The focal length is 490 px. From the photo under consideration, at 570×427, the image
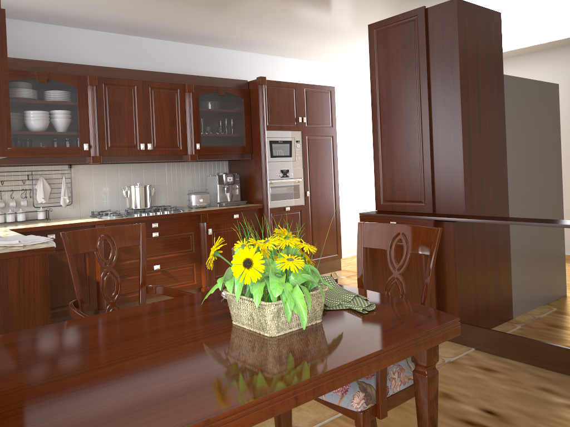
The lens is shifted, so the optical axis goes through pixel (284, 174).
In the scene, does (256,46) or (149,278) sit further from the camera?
(256,46)

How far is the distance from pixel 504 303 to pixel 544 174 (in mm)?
1124

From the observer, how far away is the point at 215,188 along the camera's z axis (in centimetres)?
473

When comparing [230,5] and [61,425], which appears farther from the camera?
[230,5]

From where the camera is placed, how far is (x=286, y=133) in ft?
16.3

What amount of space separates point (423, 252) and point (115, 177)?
11.5 feet

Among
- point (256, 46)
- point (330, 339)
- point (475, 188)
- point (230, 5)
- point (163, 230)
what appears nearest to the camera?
point (330, 339)

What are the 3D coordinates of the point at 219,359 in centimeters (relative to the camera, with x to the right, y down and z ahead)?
(-14, 38, 101)

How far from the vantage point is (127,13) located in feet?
12.9

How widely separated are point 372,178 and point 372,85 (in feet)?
10.1

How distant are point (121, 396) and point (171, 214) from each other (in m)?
3.32

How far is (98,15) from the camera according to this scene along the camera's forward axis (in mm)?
3964

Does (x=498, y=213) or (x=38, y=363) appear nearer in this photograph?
(x=38, y=363)

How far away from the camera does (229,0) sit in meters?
3.75

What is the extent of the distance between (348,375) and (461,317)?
7.92ft

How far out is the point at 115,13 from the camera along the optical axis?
3928 millimetres

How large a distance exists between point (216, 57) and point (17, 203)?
237 centimetres

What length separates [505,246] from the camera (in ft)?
11.4

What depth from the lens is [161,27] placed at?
4.35m

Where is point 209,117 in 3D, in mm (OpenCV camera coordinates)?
(-696, -523, 4542)

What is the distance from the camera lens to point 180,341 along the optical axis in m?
1.13

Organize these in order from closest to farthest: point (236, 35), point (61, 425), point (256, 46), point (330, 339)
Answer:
point (61, 425), point (330, 339), point (236, 35), point (256, 46)

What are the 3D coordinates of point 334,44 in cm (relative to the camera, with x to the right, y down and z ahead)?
(52, -138, 523)
